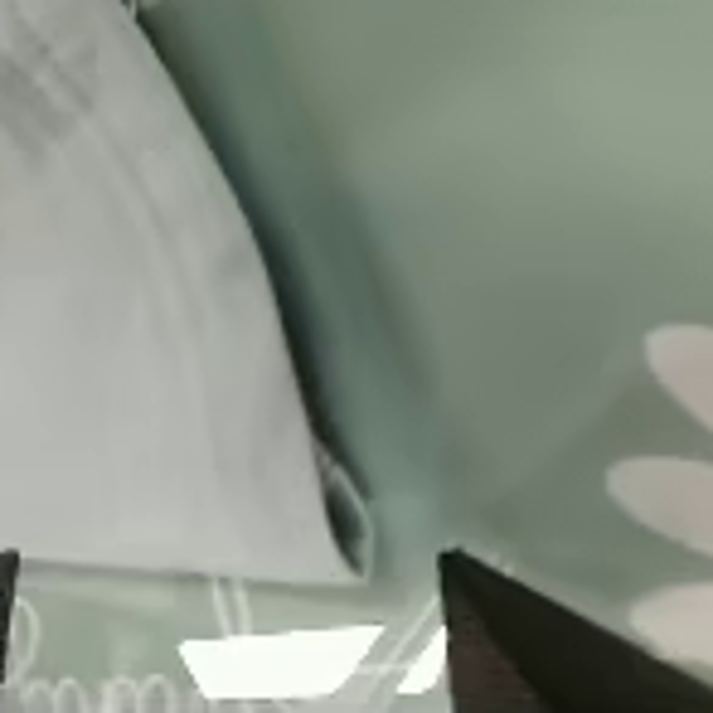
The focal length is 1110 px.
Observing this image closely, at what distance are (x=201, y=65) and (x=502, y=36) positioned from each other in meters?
0.049

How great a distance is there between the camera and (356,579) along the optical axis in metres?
0.205

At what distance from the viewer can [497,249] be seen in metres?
0.161

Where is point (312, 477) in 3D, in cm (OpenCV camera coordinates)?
(-0.8, 2.2, 19.7)

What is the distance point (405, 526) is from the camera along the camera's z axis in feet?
0.634

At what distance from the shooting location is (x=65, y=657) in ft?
0.873

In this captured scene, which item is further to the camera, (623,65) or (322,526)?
(322,526)

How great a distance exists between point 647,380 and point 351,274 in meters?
0.046

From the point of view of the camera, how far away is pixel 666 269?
0.151 meters

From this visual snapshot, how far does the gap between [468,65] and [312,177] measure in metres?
0.031

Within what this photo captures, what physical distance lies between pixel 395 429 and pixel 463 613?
0.105ft

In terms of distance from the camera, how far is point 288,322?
18.6 centimetres

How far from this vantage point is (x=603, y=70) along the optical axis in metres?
0.143

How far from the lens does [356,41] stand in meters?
0.156

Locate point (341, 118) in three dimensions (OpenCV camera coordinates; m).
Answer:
(-0.002, -0.035, 0.163)

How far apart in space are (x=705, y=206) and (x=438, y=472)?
0.204 ft

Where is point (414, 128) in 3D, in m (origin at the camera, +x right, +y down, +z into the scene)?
(0.008, -0.032, 0.158)

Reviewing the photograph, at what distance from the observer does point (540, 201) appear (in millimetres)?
155

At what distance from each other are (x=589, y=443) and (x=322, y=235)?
5.1 centimetres
